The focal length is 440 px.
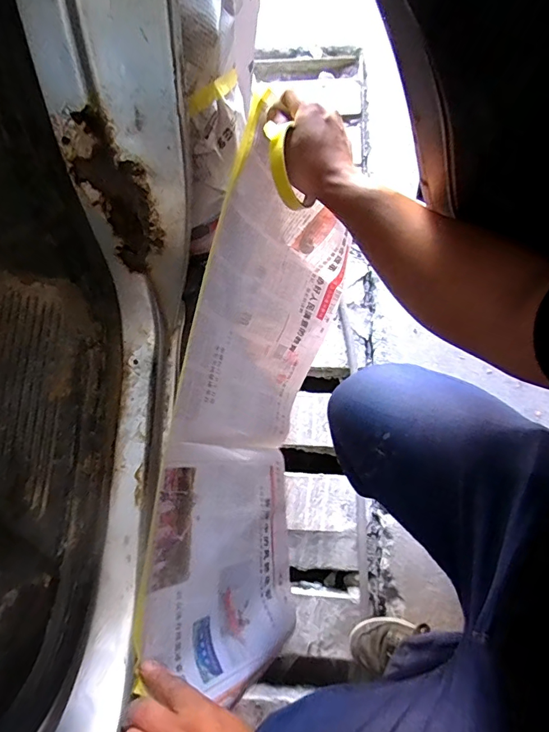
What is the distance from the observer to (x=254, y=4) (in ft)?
1.688

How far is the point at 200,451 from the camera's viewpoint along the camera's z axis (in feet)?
1.596

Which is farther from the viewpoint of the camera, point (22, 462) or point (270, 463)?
point (270, 463)

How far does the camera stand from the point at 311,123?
0.416 meters

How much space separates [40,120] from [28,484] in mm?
306

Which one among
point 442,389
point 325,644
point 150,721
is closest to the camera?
point 150,721

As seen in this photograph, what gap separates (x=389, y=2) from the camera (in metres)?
0.287

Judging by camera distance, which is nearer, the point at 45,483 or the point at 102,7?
the point at 102,7

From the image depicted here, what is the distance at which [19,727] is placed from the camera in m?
0.309

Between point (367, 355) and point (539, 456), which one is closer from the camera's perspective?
point (539, 456)

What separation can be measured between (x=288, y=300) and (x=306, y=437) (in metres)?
0.364

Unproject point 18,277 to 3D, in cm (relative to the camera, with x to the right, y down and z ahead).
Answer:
(-27.0, -9.3, 46.2)

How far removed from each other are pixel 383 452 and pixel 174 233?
0.334 m

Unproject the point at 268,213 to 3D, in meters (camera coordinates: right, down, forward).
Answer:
(-0.007, -0.179, 0.512)

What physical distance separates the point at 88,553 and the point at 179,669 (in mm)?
152

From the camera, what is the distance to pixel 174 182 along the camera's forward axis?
0.374 meters

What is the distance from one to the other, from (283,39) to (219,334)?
1.113m

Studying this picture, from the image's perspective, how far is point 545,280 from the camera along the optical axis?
1.009 feet

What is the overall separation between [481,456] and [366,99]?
94.3 cm

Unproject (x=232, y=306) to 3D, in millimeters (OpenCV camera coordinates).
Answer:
(-49, -69, 508)

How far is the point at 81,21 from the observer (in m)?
0.305

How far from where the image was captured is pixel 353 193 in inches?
16.04

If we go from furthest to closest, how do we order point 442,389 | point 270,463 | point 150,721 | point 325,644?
point 325,644
point 270,463
point 442,389
point 150,721
